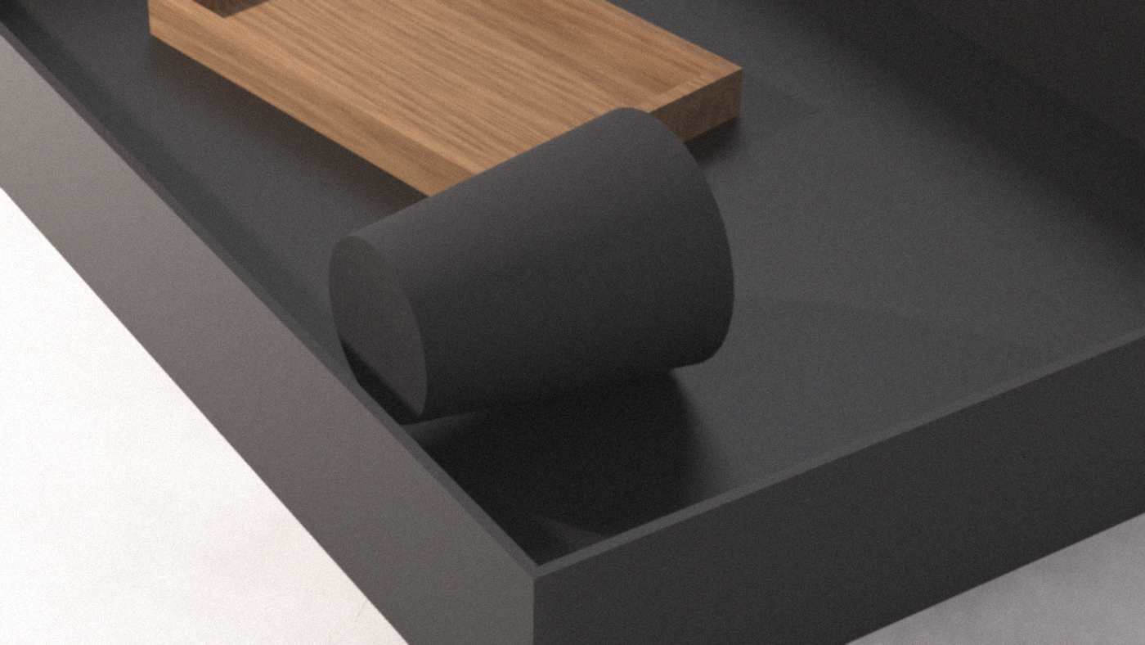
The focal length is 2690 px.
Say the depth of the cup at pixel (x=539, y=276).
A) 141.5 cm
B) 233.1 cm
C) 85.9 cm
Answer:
C) 85.9 cm
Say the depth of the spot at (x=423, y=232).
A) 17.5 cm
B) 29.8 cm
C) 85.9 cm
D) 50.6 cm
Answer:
C) 85.9 cm
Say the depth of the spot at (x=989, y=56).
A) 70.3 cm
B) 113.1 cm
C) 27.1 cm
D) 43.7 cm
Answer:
B) 113.1 cm
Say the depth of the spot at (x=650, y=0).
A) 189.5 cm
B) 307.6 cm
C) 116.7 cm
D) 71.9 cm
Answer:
C) 116.7 cm
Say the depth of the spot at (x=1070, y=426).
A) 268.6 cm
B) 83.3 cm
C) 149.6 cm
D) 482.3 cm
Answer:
B) 83.3 cm
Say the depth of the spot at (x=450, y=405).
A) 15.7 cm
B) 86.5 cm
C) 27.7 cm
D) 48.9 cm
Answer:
B) 86.5 cm
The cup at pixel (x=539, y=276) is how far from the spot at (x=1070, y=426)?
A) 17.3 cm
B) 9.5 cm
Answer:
A) 17.3 cm
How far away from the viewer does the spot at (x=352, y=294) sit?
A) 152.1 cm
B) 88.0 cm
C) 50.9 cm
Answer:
B) 88.0 cm
